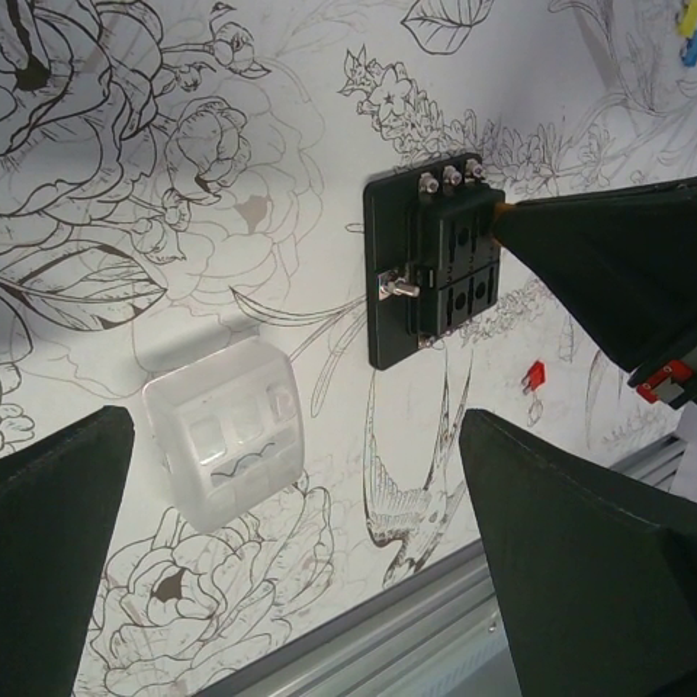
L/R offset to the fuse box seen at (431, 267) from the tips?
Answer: Right by 0.061 m.
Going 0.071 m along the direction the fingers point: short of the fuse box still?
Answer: Yes.
